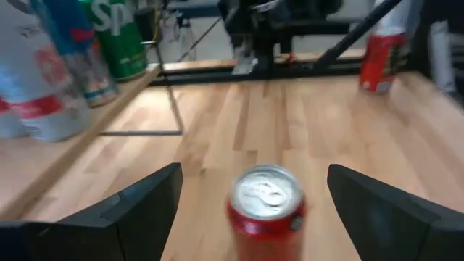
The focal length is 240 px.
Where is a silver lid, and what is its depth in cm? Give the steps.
Position in the image: (266, 193)
Edges: (233, 192), (301, 192)
Span in the image = 301 - 233 = 68 px
Actual span: about 5.2 cm
Distance from the camera = focal length * actual span / span in the image = 240 * 5.2 / 68 = 18.4 cm
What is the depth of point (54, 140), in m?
0.227
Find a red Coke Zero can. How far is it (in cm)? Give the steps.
Position in the image: (386, 42)
Edges: (373, 92), (389, 28)
Span in the image = sqrt((389 - 373)^2 + (92 - 28)^2) = 66 px
Actual span: about 12.3 cm
Distance from the camera = focal length * actual span / span in the image = 240 * 12.3 / 66 = 44.7 cm
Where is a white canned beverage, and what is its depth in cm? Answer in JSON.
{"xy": [39, 91], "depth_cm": 20.2}
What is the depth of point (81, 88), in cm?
26.8
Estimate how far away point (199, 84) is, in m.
0.657
